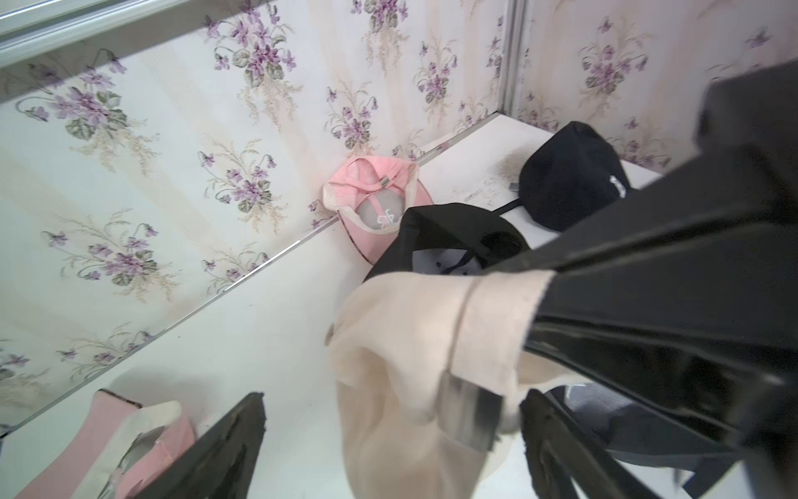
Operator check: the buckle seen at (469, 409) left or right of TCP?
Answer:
right
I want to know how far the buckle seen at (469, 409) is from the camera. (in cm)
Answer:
8.3 centimetres
